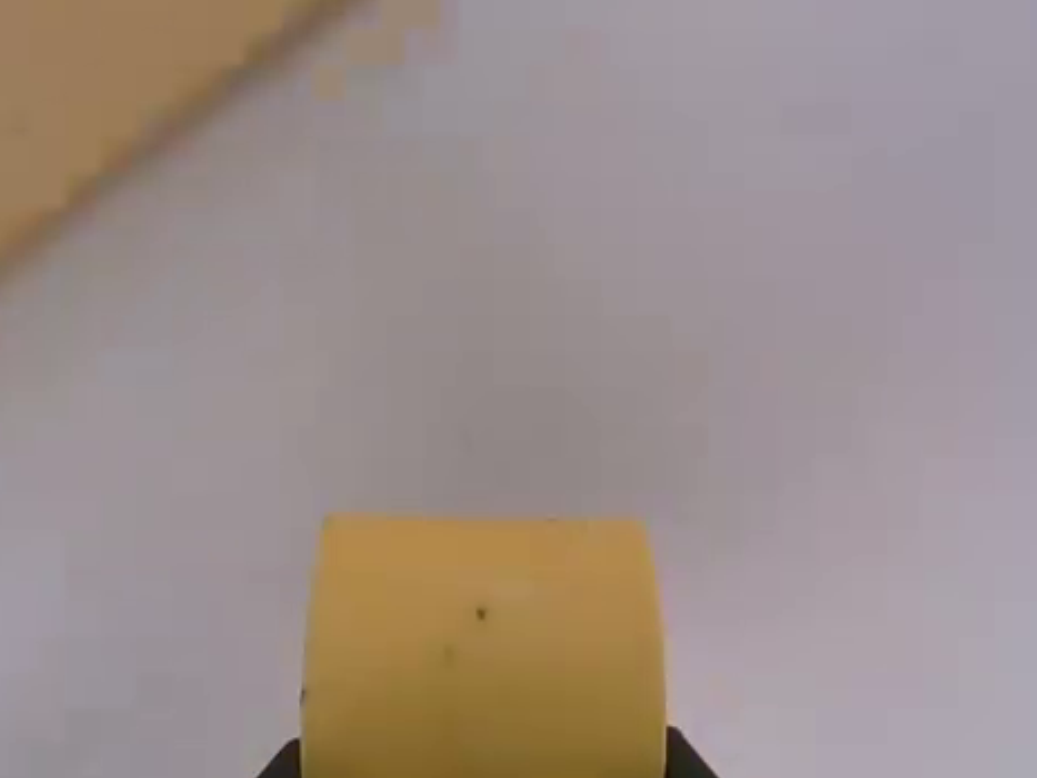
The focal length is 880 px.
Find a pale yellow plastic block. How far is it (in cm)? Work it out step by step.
Pixel: (486, 709)
Edge pixels: (302, 755), (662, 755)
Span in pixels = 662 - 302 = 360 px
True span ≈ 3.2 cm
Depth = focal length × true span / span in pixels = 880 × 3.2 / 360 = 7.8 cm
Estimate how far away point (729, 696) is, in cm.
18.9
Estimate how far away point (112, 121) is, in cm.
17.1
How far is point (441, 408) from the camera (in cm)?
18.1
